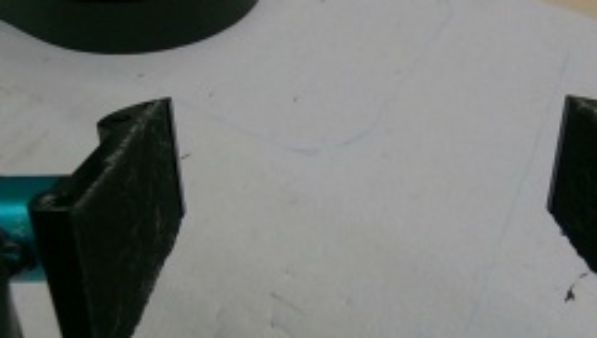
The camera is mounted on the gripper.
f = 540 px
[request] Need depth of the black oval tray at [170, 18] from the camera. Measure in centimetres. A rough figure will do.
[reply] I'd say 27cm.
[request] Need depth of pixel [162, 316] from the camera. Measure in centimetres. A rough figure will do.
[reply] I'd say 18cm.
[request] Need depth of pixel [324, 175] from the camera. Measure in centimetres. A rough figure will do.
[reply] I'd say 23cm.
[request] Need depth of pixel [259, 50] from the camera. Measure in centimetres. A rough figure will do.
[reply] I'd say 29cm.
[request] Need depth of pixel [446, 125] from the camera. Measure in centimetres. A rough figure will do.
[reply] I'd say 25cm.
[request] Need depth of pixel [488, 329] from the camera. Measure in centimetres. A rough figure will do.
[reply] I'd say 18cm.
